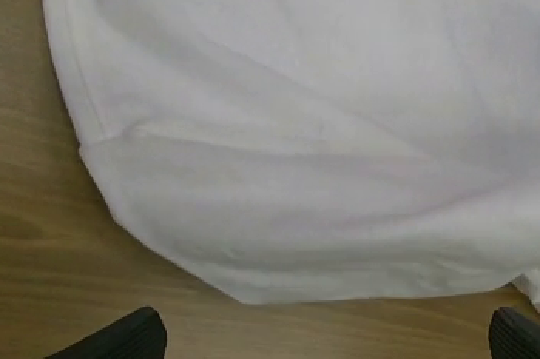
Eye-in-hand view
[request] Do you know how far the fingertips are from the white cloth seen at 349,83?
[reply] 0.158 m
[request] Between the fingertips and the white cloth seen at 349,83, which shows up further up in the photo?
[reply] the white cloth seen at 349,83
